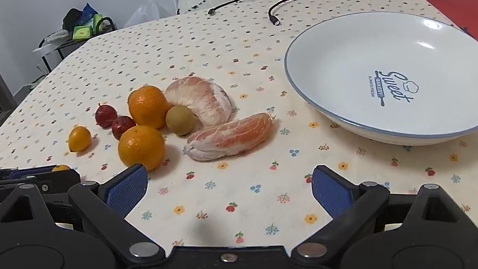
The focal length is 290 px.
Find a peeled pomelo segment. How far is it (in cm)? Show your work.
Position in the image: (230, 139)
Edge pixels: (183, 151), (272, 127)
Size in pixels = sqrt((272 - 183)^2 + (151 - 127)^2) = 92 px
Actual size: about 7.3 cm
Depth = focal length * actual size / size in pixels = 290 * 7.3 / 92 = 23.0 cm
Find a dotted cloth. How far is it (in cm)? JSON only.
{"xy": [253, 199], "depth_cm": 18.3}
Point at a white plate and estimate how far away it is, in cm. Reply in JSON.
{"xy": [398, 78], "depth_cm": 24.1}
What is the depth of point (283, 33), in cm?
38.2
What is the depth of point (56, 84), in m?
0.43
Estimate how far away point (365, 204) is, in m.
0.07
